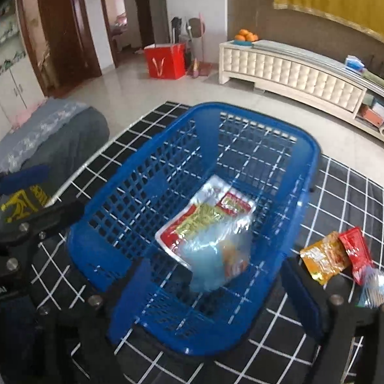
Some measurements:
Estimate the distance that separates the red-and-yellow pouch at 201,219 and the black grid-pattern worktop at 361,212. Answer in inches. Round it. 11 in
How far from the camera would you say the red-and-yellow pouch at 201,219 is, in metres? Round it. 0.27 m
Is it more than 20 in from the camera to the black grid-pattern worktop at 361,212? No
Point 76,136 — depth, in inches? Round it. 23 in
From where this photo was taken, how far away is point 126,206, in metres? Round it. 0.22 m
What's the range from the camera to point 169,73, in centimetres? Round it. 166 cm
